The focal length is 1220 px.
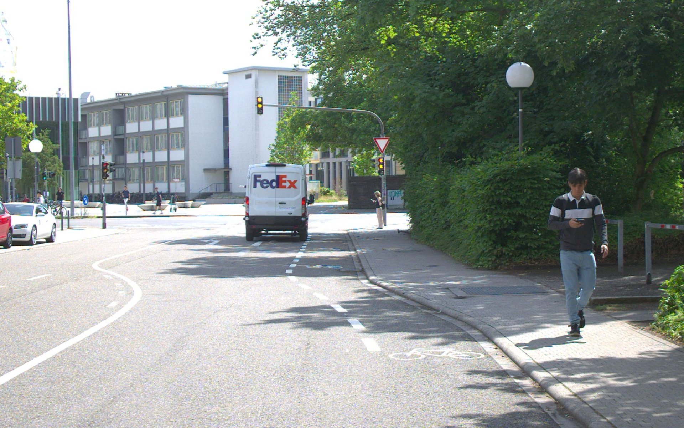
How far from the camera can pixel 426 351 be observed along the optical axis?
39.4 feet

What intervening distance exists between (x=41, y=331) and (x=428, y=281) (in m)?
8.29

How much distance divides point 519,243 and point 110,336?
11.3 m

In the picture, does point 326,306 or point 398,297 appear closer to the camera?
point 326,306

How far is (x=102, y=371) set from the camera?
34.7 feet

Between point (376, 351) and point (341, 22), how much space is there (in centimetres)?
3035

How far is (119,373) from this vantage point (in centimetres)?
1049

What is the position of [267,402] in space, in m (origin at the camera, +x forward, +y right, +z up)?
(9.08, -0.53, -1.42)

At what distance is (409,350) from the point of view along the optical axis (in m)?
12.0

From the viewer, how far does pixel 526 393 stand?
9381 millimetres

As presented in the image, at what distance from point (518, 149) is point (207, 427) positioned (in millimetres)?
20319

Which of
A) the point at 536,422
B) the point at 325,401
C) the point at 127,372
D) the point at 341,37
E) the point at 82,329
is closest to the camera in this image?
the point at 536,422

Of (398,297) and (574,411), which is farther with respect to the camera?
(398,297)

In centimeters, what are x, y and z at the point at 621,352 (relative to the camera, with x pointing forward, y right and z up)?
(1121, 259, -130)

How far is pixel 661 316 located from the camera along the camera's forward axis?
14093mm

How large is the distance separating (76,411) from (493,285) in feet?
37.8

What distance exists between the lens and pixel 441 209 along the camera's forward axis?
34346mm

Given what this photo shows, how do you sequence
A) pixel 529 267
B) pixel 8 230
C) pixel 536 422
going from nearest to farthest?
pixel 536 422
pixel 529 267
pixel 8 230

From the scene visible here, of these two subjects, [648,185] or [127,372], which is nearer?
[127,372]

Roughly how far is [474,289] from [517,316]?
14.0ft

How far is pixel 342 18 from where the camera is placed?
1622 inches

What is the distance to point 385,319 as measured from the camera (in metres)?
15.1

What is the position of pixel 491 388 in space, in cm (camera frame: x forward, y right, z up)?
(969, 121, -141)
